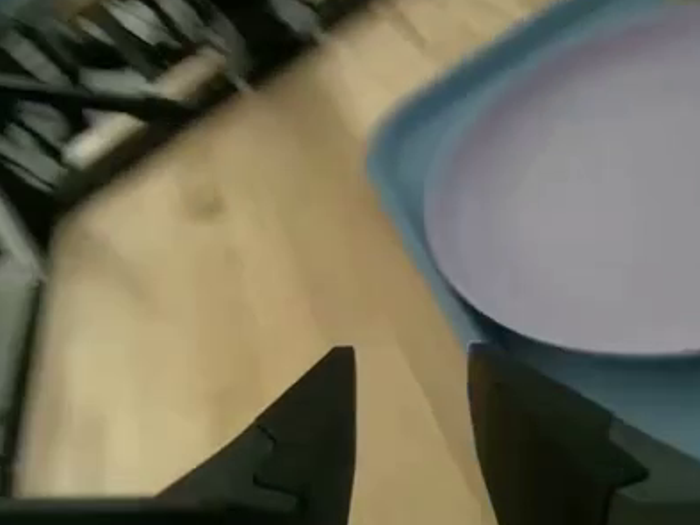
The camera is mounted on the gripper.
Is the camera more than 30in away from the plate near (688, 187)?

No

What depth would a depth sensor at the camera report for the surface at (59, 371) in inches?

20.8

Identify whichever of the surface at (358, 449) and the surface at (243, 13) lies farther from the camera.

surface at (243, 13)

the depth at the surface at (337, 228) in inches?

18.3

